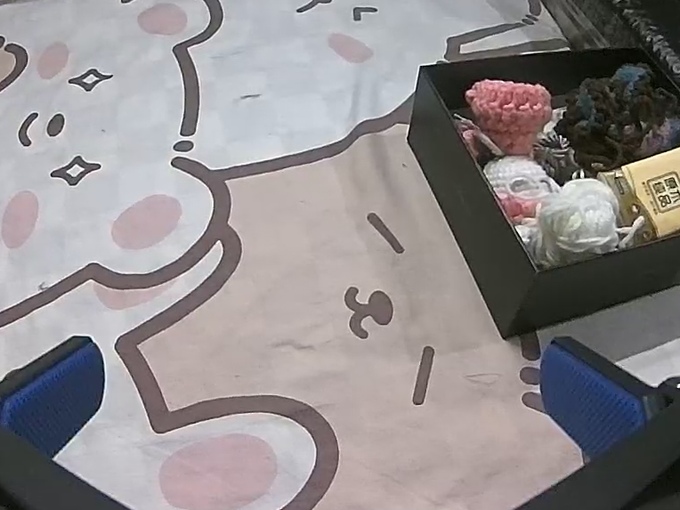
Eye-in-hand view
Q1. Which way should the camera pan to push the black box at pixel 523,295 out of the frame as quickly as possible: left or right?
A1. left

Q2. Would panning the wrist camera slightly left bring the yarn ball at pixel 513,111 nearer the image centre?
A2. no

